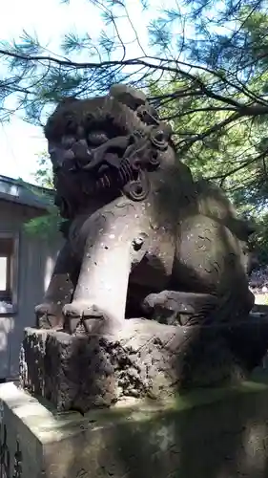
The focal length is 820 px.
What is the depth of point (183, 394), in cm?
261.5
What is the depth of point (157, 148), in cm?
282.4
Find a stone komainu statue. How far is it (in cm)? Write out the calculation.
Pixel: (137, 225)
Opposite edges: (74, 98), (185, 324)
Span in pixels = √((185 - 74)² + (324 - 98)²) = 252 px
Physical span ≈ 84.0 cm
Depth = focal length × physical span / span in pixels = 820 × 84.0 / 252 = 273.3 cm
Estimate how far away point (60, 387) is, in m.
2.419
